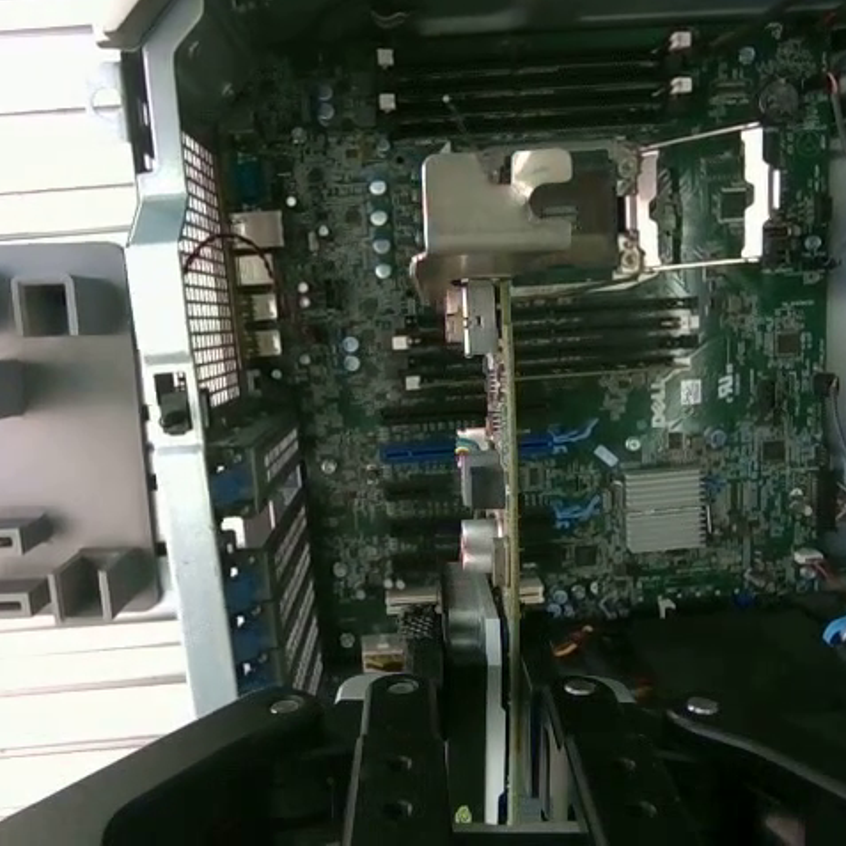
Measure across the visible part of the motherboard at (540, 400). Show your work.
True size ≈ 30.1 cm
Edges: (522, 38), (552, 613)
Apparent size = √((552 - 522)² + (613 - 38)²) = 576 px
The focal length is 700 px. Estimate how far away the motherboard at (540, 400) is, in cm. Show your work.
Distance from the camera = focal length · true size / apparent size = 700 · 30.1 / 576 = 36.6 cm
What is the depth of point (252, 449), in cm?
26.6
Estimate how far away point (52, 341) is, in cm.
37.8
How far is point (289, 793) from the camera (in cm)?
9.6
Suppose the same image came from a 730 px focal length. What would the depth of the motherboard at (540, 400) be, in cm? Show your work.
Distance from the camera = focal length · true size / apparent size = 730 · 30.1 / 576 = 38.1 cm
